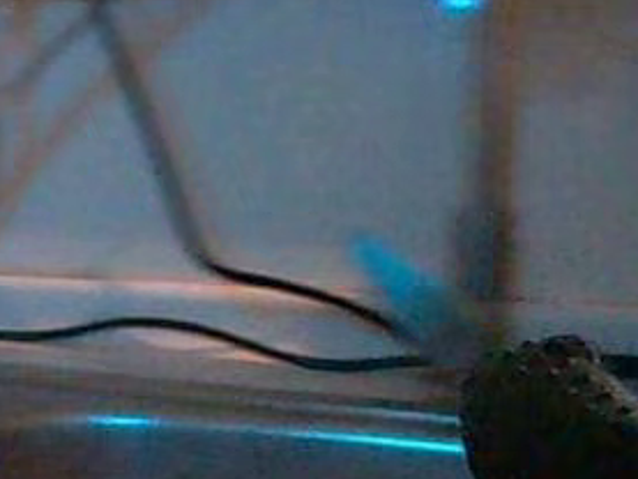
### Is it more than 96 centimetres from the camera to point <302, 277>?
No.

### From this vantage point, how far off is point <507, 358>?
The depth of point <507, 358> is 10.5 centimetres.

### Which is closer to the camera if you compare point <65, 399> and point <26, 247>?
Comparing point <65, 399> with point <26, 247>, the nearer to the camera is point <65, 399>.

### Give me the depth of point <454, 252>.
Point <454, 252> appears at a camera distance of 41.9 centimetres.

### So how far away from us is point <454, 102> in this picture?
Seen from the camera, point <454, 102> lies at a depth of 43.0 centimetres.

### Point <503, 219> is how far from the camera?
In this image, the depth of point <503, 219> is roughly 40.7 centimetres.

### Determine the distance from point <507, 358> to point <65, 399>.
The vector from point <507, 358> to point <65, 399> has a length of 33.1 centimetres.

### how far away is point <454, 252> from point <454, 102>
A string stretched from point <454, 102> to point <454, 252> would measure 6.7 centimetres.

